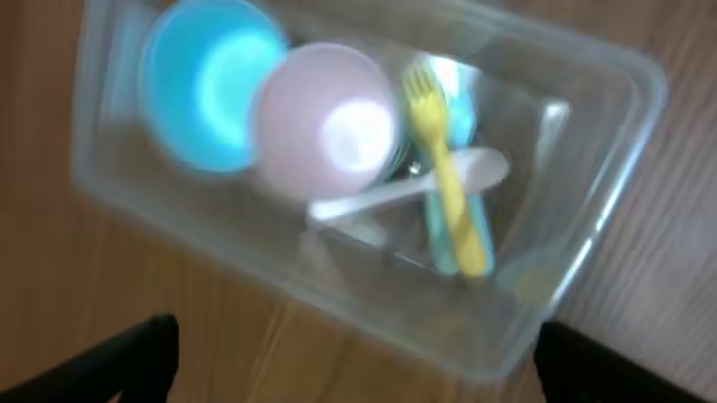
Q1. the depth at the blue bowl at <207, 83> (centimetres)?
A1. Around 30.2 cm

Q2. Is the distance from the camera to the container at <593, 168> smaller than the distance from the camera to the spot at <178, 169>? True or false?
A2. True

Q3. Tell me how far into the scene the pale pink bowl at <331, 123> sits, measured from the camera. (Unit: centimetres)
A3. Around 16.8 cm

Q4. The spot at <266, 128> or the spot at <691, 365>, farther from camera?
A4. The spot at <691, 365>

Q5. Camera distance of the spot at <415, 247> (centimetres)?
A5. Around 30.0 cm

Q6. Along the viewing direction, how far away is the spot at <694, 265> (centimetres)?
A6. Around 24.9 cm

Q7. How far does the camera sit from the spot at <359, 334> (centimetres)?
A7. Around 33.0 cm

